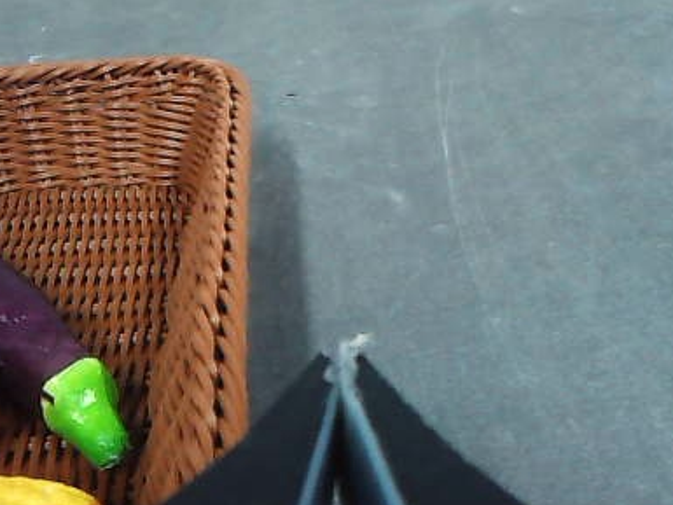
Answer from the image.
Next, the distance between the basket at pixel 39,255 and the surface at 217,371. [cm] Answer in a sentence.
The distance of the basket at pixel 39,255 from the surface at 217,371 is about 16.5 cm.
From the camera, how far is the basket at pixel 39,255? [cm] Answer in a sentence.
Relative to the camera, the basket at pixel 39,255 sits at a depth of 34.3 cm.
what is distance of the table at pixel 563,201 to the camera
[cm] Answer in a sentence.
Measured from the camera, the table at pixel 563,201 is 38.1 cm away.
